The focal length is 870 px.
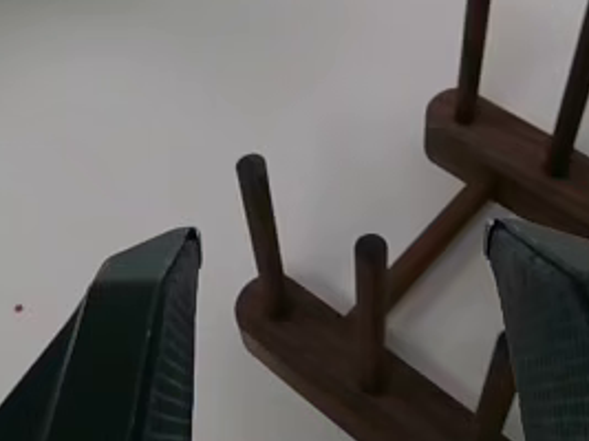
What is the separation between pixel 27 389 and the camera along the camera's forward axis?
2.87 inches

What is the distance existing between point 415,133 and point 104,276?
245 millimetres

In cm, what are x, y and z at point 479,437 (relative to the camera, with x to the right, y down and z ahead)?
(4.9, 5.7, 23.4)

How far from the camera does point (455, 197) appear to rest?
0.293 metres

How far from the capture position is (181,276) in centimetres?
9.1

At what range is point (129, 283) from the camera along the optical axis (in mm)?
82

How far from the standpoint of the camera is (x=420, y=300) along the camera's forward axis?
283mm

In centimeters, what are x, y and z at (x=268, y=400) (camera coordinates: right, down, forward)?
(-0.8, 5.5, 27.1)

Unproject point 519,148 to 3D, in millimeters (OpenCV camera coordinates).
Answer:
(74, -24, 291)

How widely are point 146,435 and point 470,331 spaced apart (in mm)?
220

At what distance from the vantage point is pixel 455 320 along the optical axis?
0.916ft

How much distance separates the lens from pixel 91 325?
0.250ft

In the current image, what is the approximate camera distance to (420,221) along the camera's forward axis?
298 mm

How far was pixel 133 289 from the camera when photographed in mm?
81
